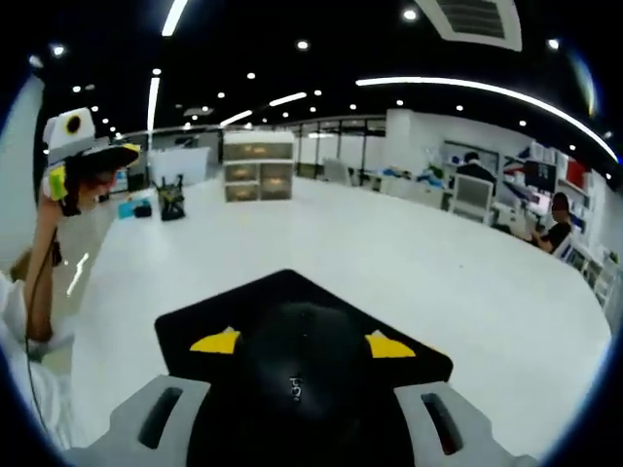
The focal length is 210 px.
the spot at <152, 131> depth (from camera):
4.801 m
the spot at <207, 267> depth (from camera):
0.292 m
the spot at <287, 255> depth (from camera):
0.342 m
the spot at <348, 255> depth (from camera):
0.352 m
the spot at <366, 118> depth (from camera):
4.944 m
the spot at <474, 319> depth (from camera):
0.190 m
